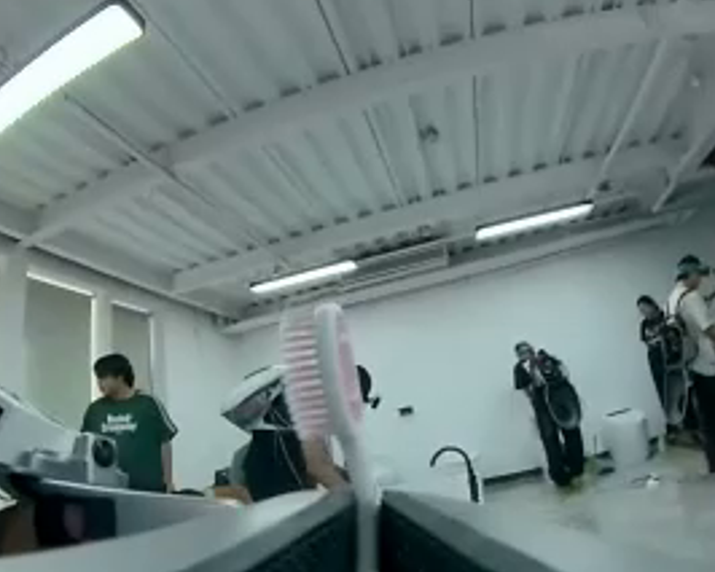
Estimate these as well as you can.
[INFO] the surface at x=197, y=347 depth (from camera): 4418 millimeters
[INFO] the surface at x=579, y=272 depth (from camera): 4139 millimeters
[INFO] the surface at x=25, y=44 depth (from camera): 1429 millimeters
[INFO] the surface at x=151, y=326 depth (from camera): 4041 millimeters
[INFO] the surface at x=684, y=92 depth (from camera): 2489 millimeters
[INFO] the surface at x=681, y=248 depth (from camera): 3885 millimeters
